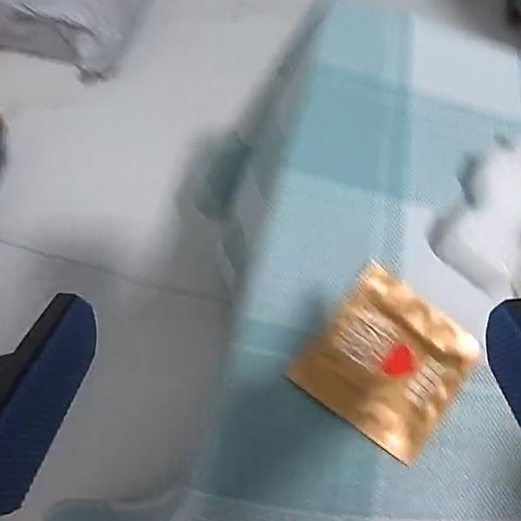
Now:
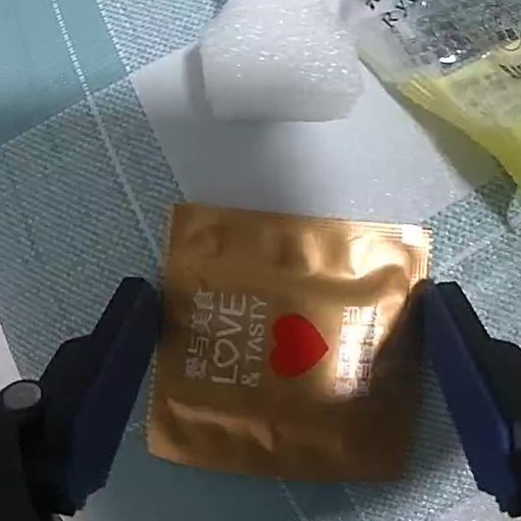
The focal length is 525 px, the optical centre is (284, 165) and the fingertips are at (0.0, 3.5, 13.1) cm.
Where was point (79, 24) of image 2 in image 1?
[395, 157]
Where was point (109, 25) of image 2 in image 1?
[410, 169]
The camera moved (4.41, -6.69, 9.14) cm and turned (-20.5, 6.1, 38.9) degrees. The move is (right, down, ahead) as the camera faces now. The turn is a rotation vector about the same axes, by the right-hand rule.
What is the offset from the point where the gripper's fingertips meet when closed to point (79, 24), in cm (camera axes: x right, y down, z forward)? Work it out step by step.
Match in image 1: (395, 157)
Lens distortion: too large to triangulate
Estimated depth ≈ 13.7 cm
Right of the camera ≈ -5.8 cm
Down from the camera ≈ -4.0 cm
From the fingertips = (right, down, depth) − fingertips = (-5.8, -4.0, 13.7) − (0.0, 3.5, 13.1) = (-5.8, -7.5, 0.6) cm
Between the fingers? no
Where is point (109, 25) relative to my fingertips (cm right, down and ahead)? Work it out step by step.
Match in image 1: (410, 169)
Lens distortion: too large to triangulate
Estimated depth ≈ 13.7 cm
Right of the camera ≈ -4.9 cm
Down from the camera ≈ -3.9 cm
From the fingertips = (right, down, depth) − fingertips = (-4.9, -3.9, 13.7) − (0.0, 3.5, 13.1) = (-4.9, -7.4, 0.6) cm
Between the fingers? no
